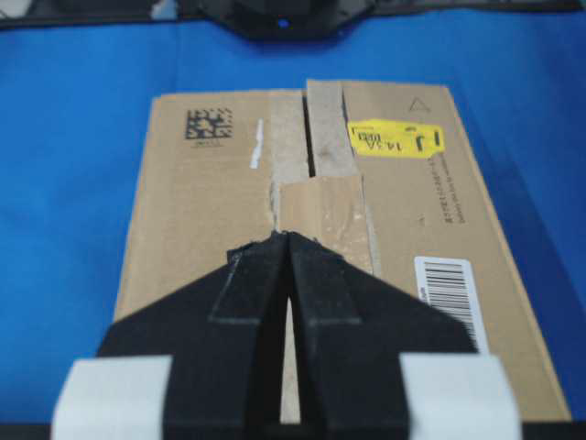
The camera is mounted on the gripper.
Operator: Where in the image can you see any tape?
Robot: [322, 211]
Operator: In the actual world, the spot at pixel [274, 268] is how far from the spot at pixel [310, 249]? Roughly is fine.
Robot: approx 0.02 m
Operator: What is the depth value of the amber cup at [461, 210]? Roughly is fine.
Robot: I can't spot any amber cup.
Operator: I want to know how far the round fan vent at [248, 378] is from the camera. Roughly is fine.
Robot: This image doesn't seem to have a round fan vent in it.
